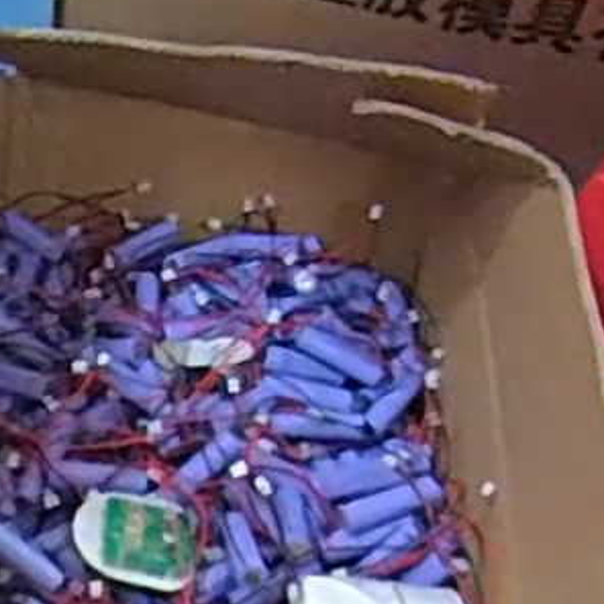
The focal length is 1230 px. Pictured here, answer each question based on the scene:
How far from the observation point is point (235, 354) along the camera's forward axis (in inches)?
26.70

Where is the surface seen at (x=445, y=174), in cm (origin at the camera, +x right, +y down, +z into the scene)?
(7.9, -7.0, 68.1)

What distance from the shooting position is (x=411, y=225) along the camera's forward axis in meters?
0.749

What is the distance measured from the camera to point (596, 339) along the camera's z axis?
0.479 metres

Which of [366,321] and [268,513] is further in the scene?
[366,321]

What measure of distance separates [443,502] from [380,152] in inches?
8.09

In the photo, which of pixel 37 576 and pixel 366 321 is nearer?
pixel 37 576

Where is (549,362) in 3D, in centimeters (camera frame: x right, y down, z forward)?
(10.3, 2.4, 53.4)

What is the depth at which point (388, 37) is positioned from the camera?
76.9cm

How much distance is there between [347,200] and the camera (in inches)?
29.77

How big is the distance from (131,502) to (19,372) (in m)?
0.106

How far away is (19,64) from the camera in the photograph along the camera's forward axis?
713 millimetres

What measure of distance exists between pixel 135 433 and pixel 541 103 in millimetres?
346

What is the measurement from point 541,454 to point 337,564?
0.466ft

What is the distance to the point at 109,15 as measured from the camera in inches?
31.09

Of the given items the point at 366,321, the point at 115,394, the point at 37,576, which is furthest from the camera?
the point at 366,321

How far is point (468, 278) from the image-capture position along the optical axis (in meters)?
0.673

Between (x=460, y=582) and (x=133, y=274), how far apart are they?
0.805 feet

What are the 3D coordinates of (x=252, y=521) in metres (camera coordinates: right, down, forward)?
(-0.026, 0.110, 0.637)

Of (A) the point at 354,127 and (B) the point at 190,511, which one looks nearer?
(B) the point at 190,511

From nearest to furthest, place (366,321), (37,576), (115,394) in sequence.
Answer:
(37,576), (115,394), (366,321)

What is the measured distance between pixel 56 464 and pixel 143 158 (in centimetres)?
21.0

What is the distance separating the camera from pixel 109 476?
2.032ft
